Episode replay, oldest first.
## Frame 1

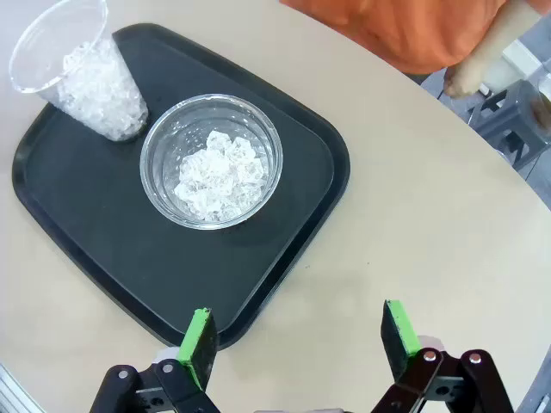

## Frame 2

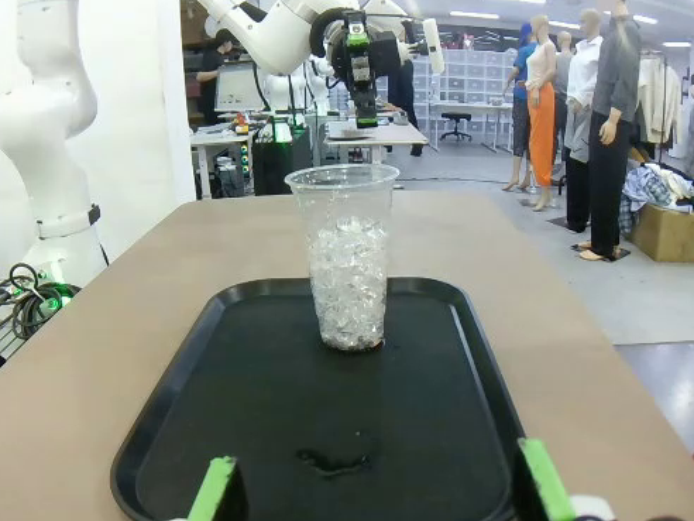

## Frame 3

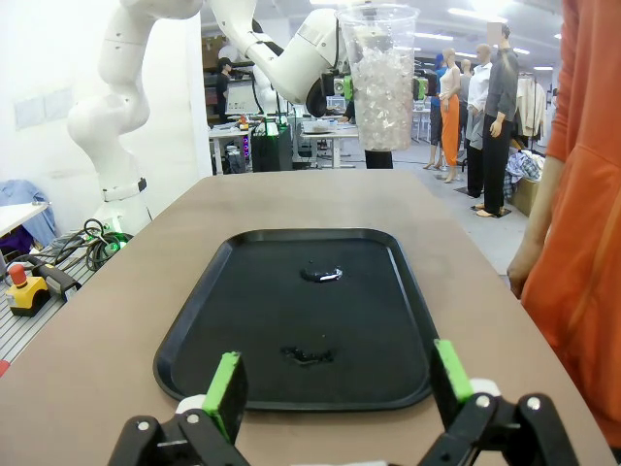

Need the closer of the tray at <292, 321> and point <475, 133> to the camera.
tray at <292, 321>
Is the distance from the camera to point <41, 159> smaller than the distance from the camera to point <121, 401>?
No.
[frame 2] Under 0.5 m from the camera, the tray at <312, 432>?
Yes.
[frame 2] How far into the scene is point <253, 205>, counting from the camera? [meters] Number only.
0.904
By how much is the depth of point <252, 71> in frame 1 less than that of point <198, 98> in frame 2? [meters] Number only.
3.624
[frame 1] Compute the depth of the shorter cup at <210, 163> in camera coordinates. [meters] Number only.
0.302
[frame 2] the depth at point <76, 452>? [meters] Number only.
0.302
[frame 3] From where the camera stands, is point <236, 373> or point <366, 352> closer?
point <236, 373>
